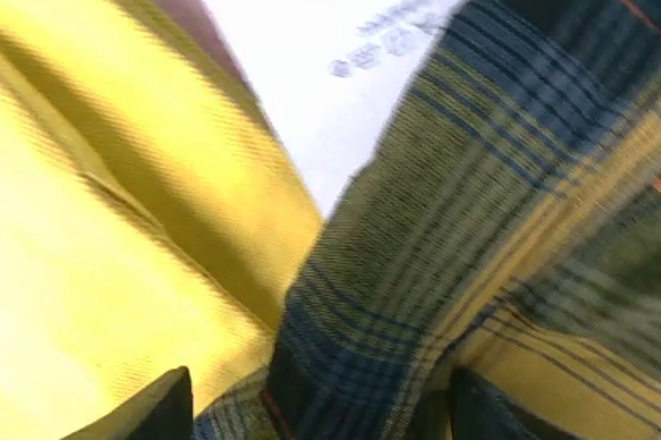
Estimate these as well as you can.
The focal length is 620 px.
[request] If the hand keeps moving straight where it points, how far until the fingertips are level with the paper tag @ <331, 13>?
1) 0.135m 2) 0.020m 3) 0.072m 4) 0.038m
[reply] 4
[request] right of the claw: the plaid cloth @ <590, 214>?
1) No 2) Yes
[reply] 2
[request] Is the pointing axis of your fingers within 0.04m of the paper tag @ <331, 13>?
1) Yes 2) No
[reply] 2
